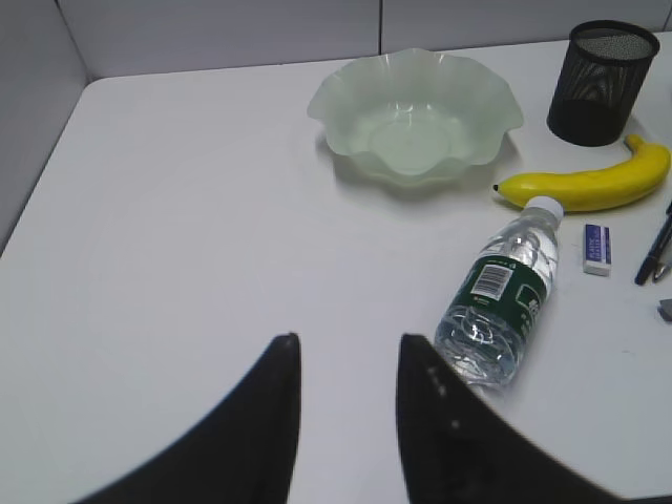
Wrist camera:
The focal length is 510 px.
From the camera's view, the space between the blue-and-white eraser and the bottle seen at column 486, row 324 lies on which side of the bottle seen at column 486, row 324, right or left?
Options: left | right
right
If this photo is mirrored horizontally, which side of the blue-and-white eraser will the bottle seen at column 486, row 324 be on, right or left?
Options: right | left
right
